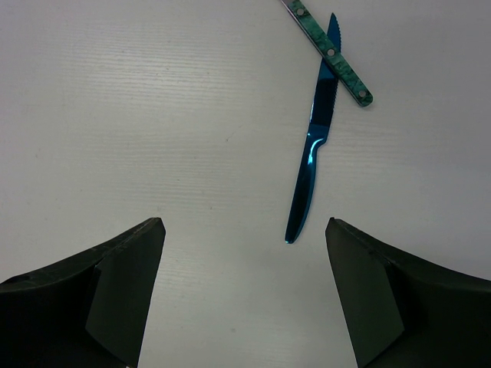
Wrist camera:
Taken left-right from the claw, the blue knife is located 73 millimeters right.
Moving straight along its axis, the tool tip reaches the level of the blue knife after 154 millimeters.
